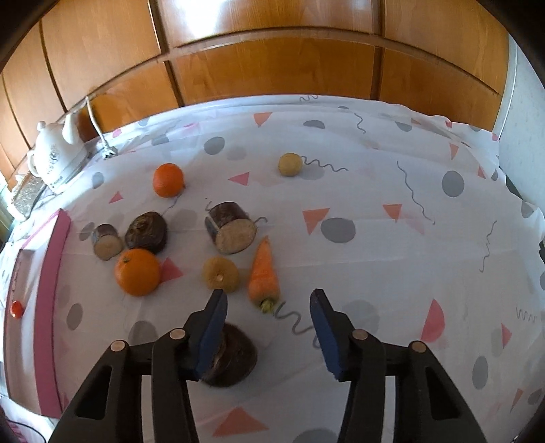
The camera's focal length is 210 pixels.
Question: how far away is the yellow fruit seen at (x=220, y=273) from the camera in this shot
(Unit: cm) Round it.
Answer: Roughly 14 cm.

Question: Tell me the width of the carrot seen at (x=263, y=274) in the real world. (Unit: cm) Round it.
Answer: Roughly 2 cm.

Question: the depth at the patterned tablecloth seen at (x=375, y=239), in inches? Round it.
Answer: Roughly 7 in.

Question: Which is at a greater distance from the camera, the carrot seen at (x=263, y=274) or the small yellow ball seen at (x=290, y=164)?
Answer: The small yellow ball.

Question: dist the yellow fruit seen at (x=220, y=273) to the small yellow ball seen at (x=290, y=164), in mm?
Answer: Roughly 137 mm.

